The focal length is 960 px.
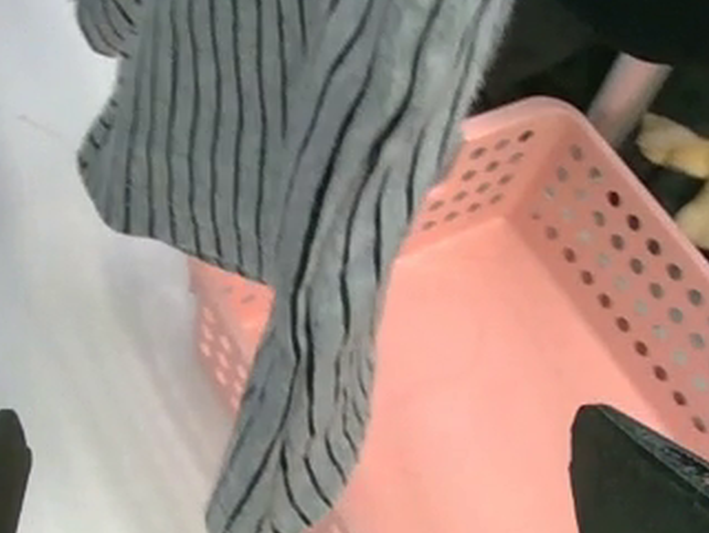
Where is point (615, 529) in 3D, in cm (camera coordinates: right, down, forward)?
(3.5, 3.5, 12.8)

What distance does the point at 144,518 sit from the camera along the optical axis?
39.3 centimetres

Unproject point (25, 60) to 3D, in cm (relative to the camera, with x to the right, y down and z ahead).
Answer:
(-18.0, -11.1, 51.5)

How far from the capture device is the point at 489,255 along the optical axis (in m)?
0.51

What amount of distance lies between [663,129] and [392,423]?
190 millimetres

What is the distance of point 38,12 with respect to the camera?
536 millimetres

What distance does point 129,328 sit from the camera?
440 millimetres

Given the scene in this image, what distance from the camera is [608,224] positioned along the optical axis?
46.6 centimetres

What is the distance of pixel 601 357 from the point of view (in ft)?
1.60

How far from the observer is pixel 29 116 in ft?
1.62

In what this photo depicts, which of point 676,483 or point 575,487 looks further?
point 575,487

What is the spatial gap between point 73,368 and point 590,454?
32.7 centimetres

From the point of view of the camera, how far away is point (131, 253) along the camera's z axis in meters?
0.46

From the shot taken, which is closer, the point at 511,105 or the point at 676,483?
the point at 676,483

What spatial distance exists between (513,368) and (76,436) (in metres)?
0.21

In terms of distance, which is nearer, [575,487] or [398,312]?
[575,487]

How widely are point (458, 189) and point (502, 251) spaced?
0.06m

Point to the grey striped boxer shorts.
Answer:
(308, 65)
